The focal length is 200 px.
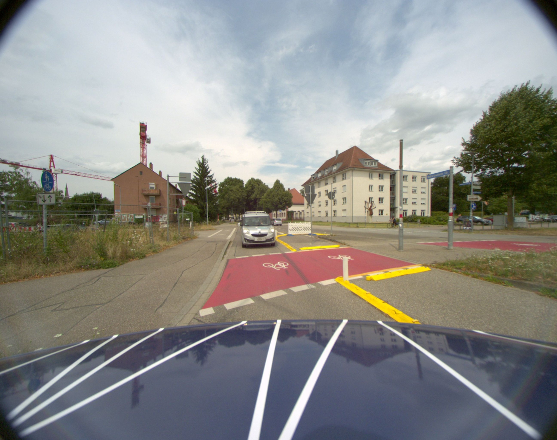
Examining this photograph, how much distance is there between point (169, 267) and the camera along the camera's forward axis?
258 inches

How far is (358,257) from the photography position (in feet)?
23.7

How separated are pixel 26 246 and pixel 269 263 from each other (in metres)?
7.37

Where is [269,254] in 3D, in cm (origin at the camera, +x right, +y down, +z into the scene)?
(-44, 143, 878)

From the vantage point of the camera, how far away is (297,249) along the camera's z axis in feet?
31.4

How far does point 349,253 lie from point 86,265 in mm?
8751

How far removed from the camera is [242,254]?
29.1 ft

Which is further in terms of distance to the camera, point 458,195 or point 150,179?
point 458,195

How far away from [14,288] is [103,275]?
1.54 meters

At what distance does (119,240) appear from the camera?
731 centimetres

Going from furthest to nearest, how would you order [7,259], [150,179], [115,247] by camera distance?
1. [150,179]
2. [115,247]
3. [7,259]

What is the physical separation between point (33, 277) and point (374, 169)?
4774 cm

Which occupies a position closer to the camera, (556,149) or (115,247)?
(115,247)

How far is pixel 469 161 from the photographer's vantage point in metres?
18.0

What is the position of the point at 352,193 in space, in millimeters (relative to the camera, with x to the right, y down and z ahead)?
(15408, -6040, 41511)

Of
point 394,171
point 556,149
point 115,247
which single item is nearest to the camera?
point 115,247

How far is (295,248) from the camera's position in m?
9.79

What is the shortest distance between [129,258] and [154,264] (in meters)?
0.85

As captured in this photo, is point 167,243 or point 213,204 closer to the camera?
point 167,243

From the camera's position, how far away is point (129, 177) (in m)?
39.3

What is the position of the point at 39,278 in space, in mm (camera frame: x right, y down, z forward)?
(-6106, 1427, 4972)

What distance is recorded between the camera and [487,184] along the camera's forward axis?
58.5 feet

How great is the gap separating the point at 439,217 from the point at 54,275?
159 ft
